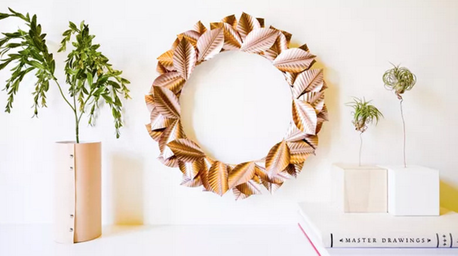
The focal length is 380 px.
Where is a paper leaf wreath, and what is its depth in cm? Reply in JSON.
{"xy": [280, 152], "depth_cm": 65.8}
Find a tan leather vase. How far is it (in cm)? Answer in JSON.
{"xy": [77, 192], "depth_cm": 60.5}
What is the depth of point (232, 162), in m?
0.687
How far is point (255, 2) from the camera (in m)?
0.692
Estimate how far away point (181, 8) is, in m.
0.694
